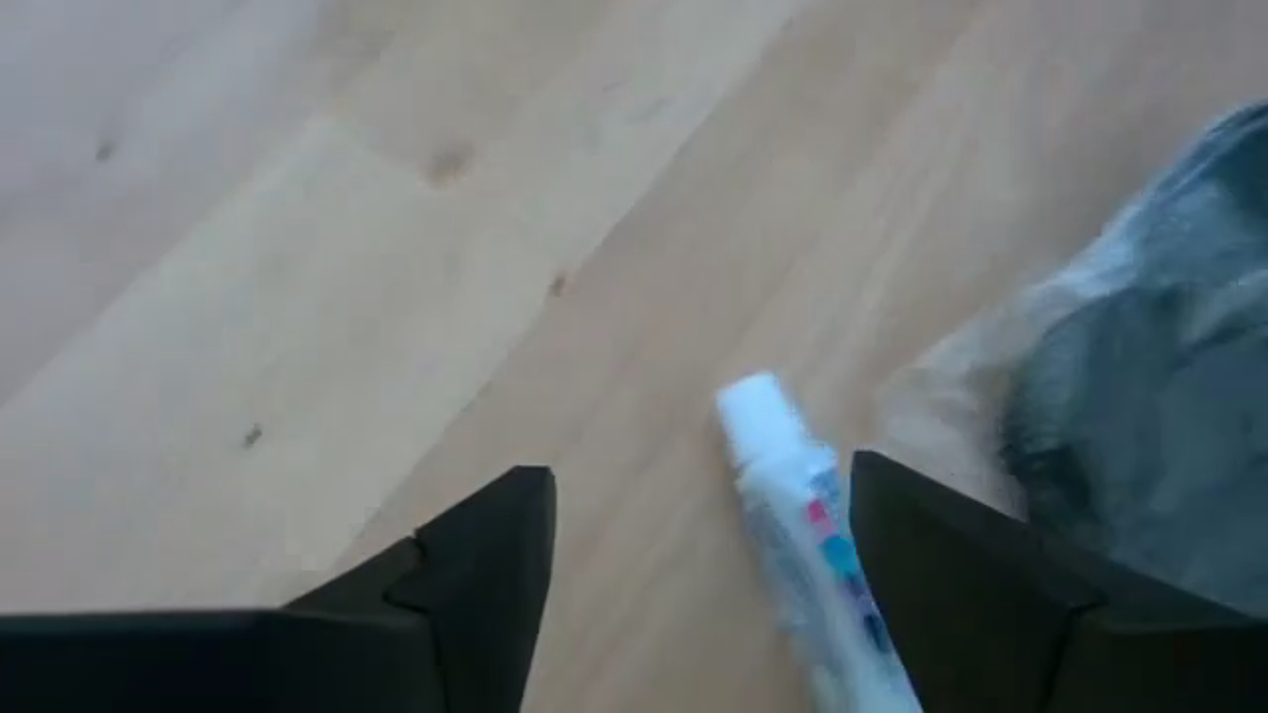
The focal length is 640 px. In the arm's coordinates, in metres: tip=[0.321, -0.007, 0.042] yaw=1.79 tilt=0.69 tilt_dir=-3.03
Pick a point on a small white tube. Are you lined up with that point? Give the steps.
Small white tube: at (795, 502)
Going straight down, the gripper lands at: (663, 510)
Gap right in the image ≈ 0.025 m
Gap up in the image ≈ -0.001 m
Image right, in the arm's axes = (cos(yaw), sin(yaw)) = (cos(1.79), sin(1.79)) = (-0.217, 0.976)
Image up, in the arm's axes = (-sin(yaw), cos(yaw)) = (-0.976, -0.217)
Move = gap right · image right + gap up · image up = 0.025 · (-0.217, 0.976) + (-0.001) · (-0.976, -0.217) = (-0.004, 0.025) m
New position = tip + move = (0.321, -0.007) + (-0.004, 0.025) = (0.317, 0.018) m
Length of the move = √((-0.004)² + 0.025²) = 0.025 m
Lined up (within 0.02 m)? 0.025 ≥ 0.02, so no
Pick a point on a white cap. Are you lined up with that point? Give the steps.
White cap: at (763, 424)
Going straight down, the gripper lands at: (663, 510)
Gap right in the image ≈ 0.021 m
Gap up in the image ≈ 0.017 m
Image right, in the arm's axes = (cos(yaw), sin(yaw)) = (cos(1.79), sin(1.79)) = (-0.217, 0.976)
Image up, in the arm's axes = (-sin(yaw), cos(yaw)) = (-0.976, -0.217)
Move = gap right · image right + gap up · image up = 0.021 · (-0.217, 0.976) + 0.017 · (-0.976, -0.217) = (-0.021, 0.017) m
New position = tip + move = (0.321, -0.007) + (-0.021, 0.017) = (0.300, 0.010) m
Length of the move = √((-0.021)² + 0.017²) = 0.027 m
Lined up (within 0.02 m)? 0.027 ≥ 0.02, so no
